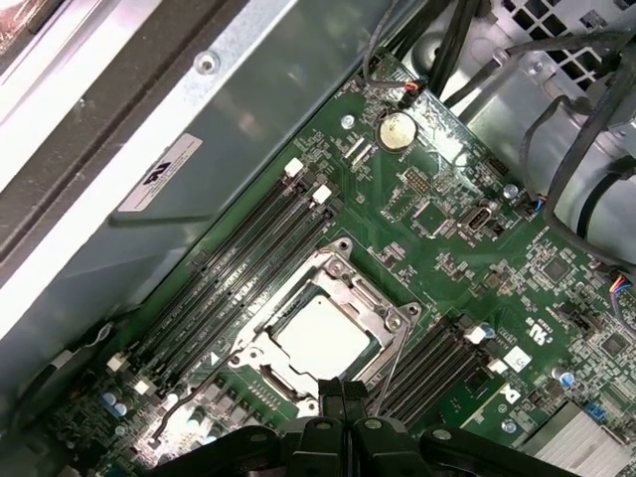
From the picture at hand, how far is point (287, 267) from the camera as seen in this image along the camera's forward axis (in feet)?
0.75

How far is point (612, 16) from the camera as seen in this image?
17.6cm

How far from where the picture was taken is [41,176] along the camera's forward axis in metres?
0.08

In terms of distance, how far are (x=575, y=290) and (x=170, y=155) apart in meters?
0.23

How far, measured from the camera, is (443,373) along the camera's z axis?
228mm

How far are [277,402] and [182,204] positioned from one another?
0.14m

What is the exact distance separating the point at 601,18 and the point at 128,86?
211 millimetres

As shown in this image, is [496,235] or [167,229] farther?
[496,235]

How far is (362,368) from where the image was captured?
0.23 m

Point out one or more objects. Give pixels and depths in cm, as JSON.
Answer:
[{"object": "cpu", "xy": [323, 337], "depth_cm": 22.4}]

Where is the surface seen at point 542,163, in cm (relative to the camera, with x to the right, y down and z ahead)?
(13.5, -4.9, 23.5)

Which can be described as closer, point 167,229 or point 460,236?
point 167,229

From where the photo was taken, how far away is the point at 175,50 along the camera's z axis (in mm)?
74

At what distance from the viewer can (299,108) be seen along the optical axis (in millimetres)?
196

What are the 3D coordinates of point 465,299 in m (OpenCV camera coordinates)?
(0.086, 0.033, 0.230)

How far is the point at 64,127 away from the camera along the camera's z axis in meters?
0.07

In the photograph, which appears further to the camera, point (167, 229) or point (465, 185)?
point (465, 185)

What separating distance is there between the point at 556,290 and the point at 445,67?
146 millimetres
